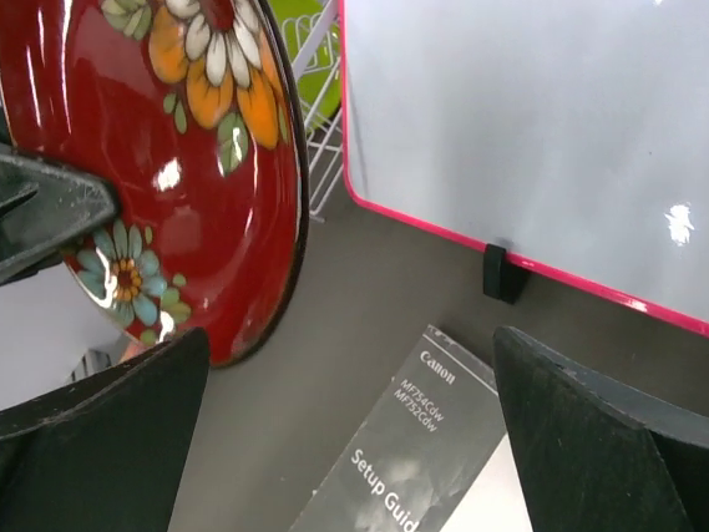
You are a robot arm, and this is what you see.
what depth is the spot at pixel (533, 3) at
about 22.8 centimeters

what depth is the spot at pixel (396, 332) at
about 33.8 centimeters

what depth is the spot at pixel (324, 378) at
about 36.8 centimeters

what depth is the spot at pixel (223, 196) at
about 15.1 centimeters

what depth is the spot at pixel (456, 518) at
about 25.0 centimeters

